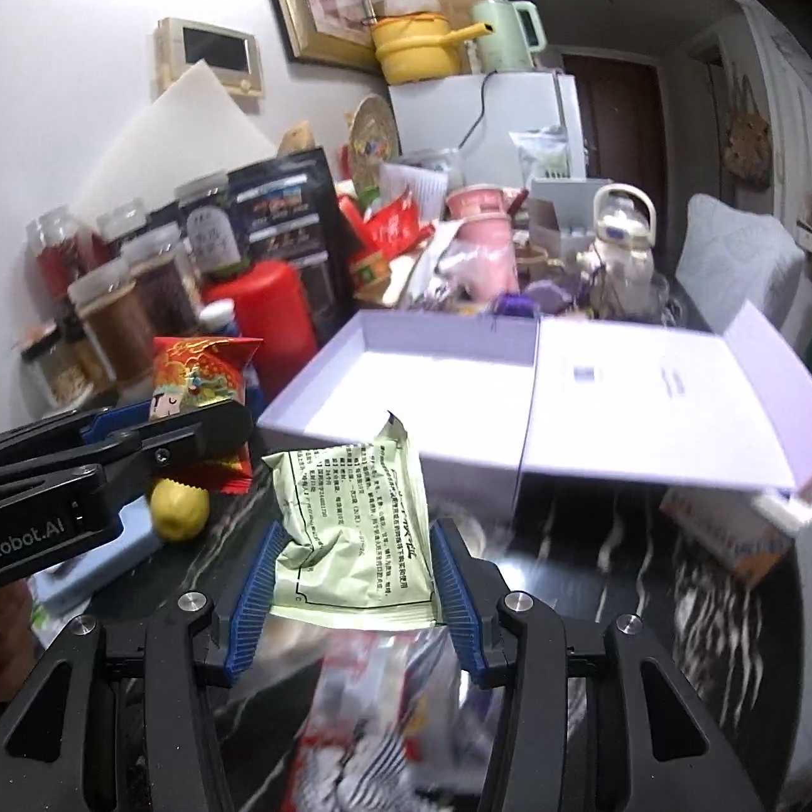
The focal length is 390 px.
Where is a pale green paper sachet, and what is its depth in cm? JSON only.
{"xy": [358, 536], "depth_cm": 11.9}
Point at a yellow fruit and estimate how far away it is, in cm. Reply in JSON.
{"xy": [179, 508], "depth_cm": 29.0}
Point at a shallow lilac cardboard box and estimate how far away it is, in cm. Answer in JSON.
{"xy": [301, 398], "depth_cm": 38.8}
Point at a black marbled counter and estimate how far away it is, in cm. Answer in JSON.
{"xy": [603, 561], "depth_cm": 22.3}
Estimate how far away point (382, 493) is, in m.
0.127
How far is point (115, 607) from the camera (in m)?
0.266
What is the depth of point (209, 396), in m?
0.140
